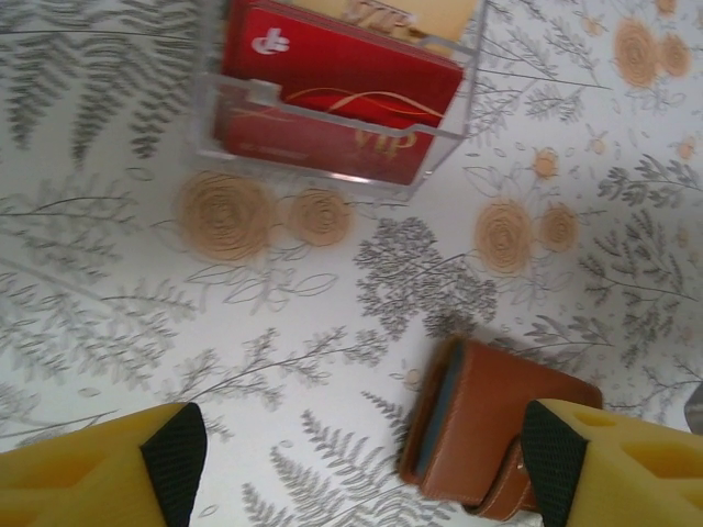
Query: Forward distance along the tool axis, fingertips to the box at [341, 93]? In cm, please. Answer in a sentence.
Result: Only counting the approach direction, the box at [341, 93] is forward of the fingertip plane by 10.5 centimetres.
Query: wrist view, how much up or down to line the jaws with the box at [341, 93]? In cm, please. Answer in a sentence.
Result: The gripper's vertical error to the box at [341, 93], expressed in its own frame, is 5.9 centimetres up.
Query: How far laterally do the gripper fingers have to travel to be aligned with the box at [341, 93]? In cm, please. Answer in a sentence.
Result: The lateral shift required before the jaws line up with the box at [341, 93] is 0.8 centimetres to the left.
